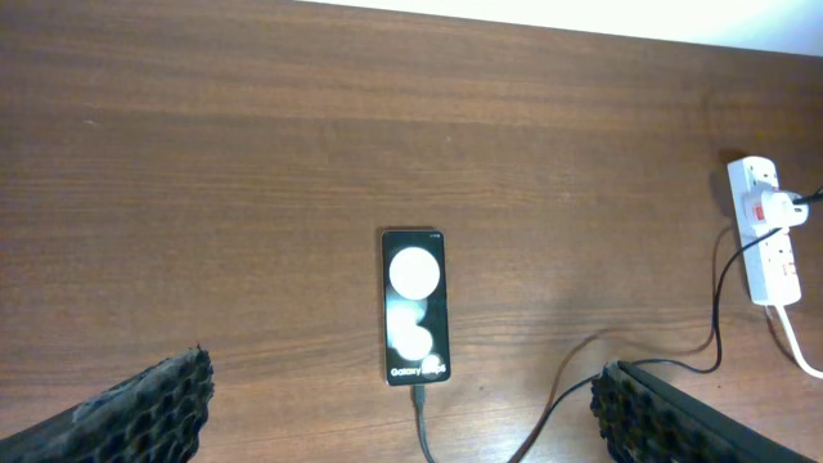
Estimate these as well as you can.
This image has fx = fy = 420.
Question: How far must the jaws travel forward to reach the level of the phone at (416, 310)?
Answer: About 300 mm along the axis.

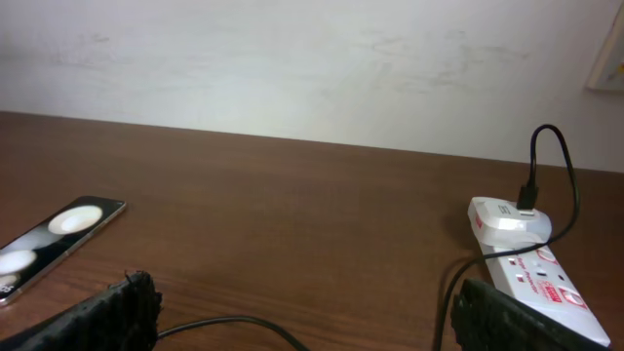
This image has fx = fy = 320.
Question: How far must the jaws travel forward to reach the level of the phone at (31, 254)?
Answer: About 195 mm along the axis.

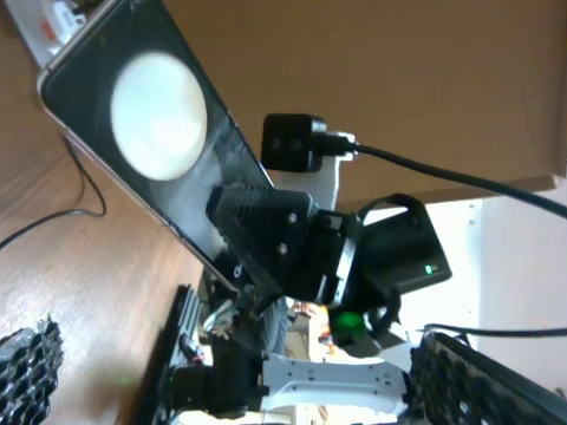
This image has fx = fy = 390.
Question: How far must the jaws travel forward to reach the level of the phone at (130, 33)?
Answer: About 96 mm along the axis.

